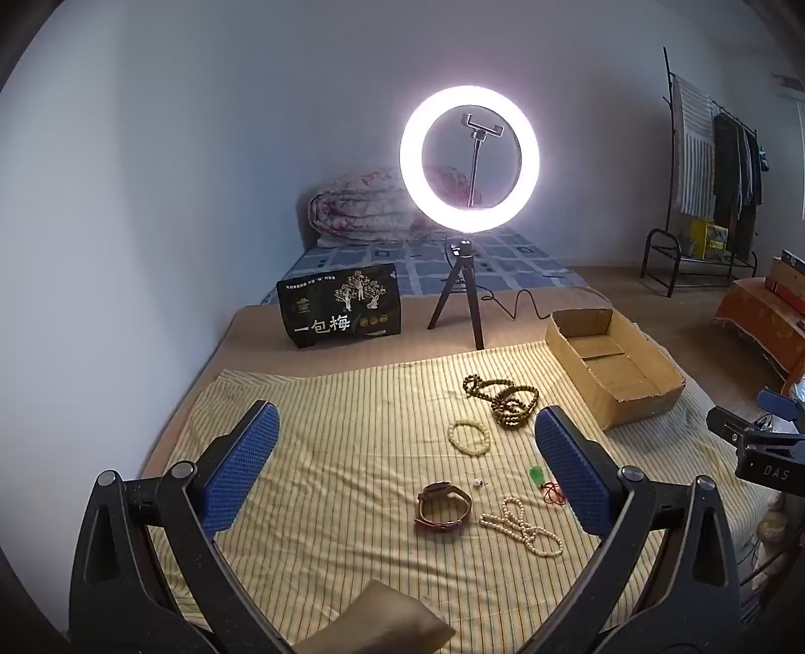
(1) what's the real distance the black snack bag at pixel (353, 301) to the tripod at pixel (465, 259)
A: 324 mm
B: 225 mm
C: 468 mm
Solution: B
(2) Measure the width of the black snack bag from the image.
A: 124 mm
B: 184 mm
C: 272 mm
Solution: A
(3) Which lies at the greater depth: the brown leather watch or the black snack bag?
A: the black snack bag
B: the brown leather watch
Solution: A
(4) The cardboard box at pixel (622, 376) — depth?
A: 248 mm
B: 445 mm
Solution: B
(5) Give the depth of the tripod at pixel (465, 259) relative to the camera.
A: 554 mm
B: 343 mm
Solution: A
